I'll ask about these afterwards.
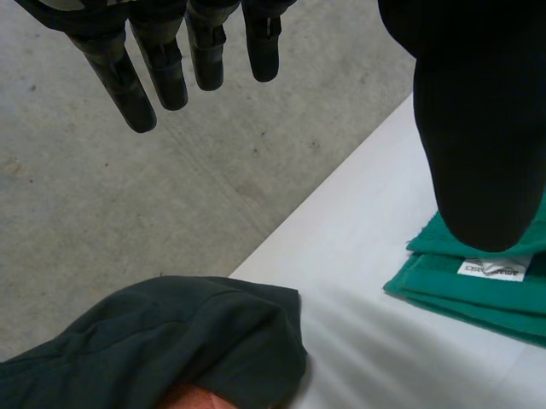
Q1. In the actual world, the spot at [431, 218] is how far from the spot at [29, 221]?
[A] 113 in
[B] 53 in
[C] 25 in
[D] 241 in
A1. [C]

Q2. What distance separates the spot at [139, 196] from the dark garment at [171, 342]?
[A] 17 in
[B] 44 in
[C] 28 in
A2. [A]

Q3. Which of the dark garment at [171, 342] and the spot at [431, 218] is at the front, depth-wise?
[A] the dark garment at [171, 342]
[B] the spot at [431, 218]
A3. [A]

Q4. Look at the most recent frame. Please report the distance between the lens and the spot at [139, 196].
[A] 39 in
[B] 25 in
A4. [B]

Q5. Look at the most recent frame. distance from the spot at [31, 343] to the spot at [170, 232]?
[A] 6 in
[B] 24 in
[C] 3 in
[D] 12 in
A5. [D]

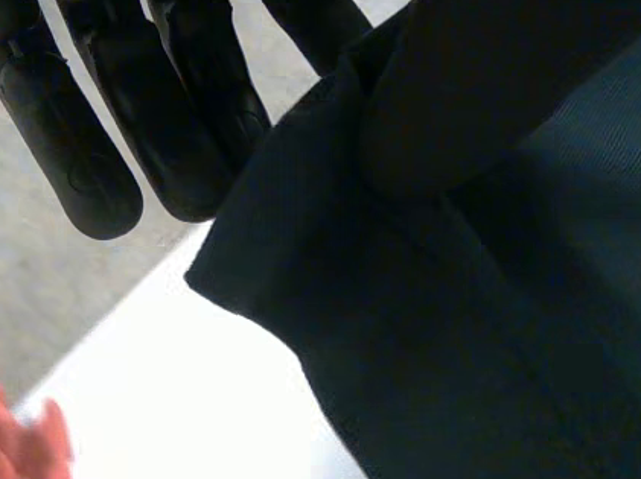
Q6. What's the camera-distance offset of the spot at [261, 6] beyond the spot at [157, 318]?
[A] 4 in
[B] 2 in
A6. [A]

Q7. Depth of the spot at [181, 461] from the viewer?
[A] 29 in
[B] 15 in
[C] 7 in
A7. [B]

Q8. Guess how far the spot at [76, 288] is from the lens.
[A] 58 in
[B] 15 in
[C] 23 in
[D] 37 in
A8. [C]

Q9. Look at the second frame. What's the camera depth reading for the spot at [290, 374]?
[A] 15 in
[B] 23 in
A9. [A]

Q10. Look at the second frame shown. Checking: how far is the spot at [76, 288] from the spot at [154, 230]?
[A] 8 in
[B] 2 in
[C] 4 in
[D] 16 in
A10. [C]

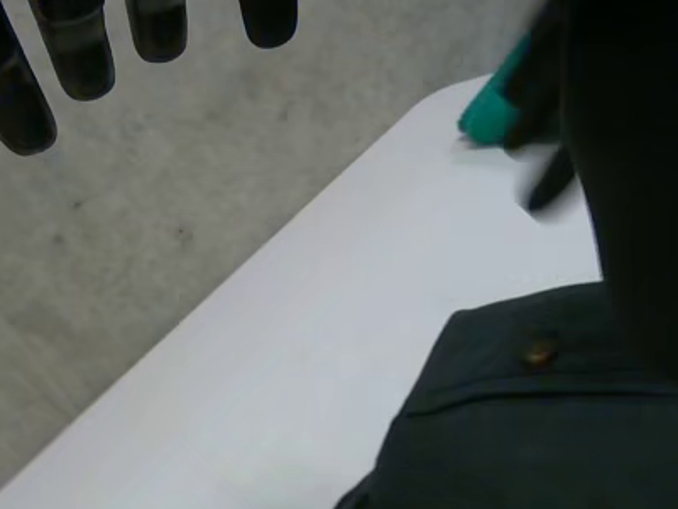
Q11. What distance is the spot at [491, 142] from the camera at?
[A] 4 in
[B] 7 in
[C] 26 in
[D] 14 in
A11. [C]

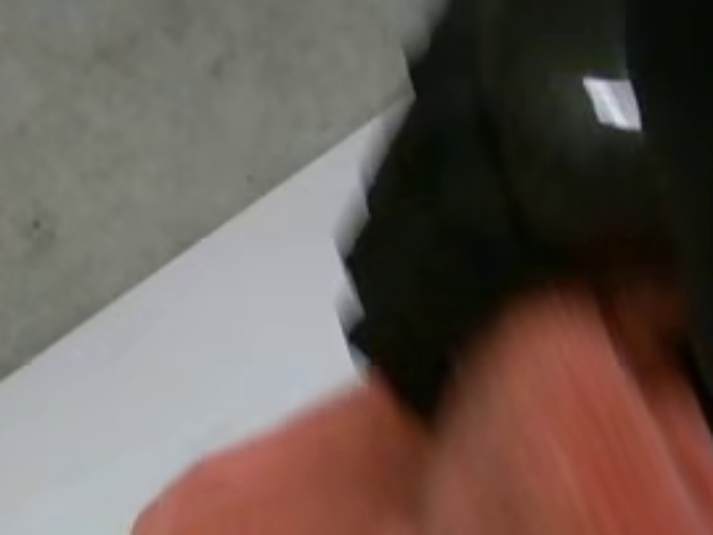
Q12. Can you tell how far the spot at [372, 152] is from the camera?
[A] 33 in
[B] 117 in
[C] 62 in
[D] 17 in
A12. [A]

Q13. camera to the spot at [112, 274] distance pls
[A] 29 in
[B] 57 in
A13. [A]

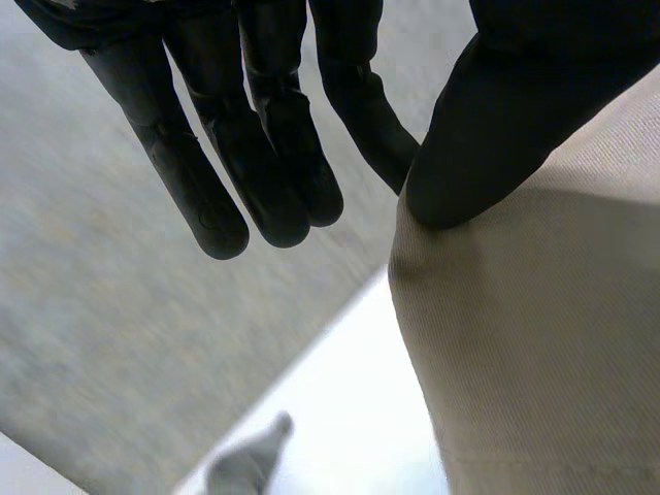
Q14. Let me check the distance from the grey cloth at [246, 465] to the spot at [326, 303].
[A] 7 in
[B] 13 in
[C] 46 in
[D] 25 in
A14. [B]

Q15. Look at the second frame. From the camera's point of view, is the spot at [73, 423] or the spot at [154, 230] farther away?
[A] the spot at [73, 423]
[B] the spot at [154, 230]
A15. [B]

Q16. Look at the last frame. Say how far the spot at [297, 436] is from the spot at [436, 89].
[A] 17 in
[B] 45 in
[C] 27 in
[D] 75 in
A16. [C]

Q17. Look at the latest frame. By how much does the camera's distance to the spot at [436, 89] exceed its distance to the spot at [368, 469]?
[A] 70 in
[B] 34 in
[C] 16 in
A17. [C]

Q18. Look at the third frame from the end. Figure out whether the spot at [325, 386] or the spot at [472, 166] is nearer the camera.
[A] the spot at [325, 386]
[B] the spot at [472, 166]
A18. [A]

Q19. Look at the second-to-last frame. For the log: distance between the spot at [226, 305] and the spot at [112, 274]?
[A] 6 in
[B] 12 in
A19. [A]

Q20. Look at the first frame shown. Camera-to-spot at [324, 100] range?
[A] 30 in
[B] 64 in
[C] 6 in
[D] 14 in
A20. [A]

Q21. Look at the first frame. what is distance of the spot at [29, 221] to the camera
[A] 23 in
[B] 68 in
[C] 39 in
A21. [A]

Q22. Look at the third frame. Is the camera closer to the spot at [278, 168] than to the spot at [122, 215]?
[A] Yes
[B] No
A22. [B]

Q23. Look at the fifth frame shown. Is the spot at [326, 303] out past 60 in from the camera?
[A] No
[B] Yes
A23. [A]

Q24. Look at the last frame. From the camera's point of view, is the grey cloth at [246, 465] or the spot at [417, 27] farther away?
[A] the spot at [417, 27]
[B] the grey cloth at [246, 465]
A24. [A]

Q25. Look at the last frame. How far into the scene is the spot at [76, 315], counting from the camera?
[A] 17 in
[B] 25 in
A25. [B]

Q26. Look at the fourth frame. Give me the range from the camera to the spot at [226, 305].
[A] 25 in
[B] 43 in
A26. [A]

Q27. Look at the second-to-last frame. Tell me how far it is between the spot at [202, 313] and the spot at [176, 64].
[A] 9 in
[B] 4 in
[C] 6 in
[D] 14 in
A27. [A]

